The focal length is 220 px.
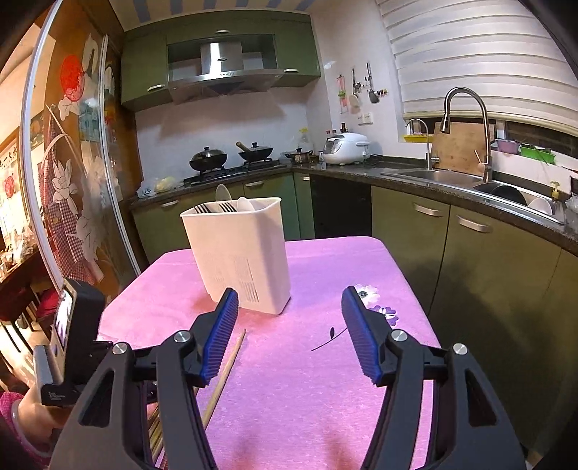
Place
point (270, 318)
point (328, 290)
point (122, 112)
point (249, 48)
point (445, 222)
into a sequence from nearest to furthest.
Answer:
point (270, 318), point (328, 290), point (445, 222), point (122, 112), point (249, 48)

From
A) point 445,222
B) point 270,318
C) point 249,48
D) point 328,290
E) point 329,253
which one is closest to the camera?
point 270,318

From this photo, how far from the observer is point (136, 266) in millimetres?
1271

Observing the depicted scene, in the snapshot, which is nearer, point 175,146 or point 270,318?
point 270,318

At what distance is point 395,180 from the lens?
0.763 m

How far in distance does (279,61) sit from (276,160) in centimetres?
97.5

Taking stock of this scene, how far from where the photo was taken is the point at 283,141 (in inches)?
83.28

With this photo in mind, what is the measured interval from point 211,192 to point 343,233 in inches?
37.68

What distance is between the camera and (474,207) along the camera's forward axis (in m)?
0.468

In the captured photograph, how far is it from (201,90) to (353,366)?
2.033 meters

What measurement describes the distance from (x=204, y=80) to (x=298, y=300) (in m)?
1.726

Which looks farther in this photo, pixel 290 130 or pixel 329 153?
pixel 290 130

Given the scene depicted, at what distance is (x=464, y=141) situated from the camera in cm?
80.1

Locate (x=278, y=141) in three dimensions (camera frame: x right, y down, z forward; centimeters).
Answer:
(-8.7, -97.7, 210.0)

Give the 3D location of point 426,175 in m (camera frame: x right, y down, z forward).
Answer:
(0.672, -0.304, 0.893)

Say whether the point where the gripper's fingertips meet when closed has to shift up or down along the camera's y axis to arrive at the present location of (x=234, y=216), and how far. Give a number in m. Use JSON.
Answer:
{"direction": "up", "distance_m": 0.062}

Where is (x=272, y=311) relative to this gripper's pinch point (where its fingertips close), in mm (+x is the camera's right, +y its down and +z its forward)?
(-22, 68, 182)

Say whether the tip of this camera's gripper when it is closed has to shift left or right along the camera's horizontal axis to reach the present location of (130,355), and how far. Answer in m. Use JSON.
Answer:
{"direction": "left", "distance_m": 0.059}

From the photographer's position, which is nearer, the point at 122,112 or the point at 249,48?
the point at 122,112

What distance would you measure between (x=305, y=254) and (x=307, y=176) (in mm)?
1104

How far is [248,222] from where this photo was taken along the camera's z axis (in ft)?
0.831

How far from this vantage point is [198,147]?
6.060ft

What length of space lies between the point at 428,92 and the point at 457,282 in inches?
45.77

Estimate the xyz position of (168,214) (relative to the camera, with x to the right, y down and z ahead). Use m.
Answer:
(-0.857, -0.173, 1.446)

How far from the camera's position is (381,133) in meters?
1.393

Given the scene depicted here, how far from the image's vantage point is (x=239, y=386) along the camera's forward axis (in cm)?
20.4

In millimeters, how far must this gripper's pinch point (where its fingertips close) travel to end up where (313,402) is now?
139
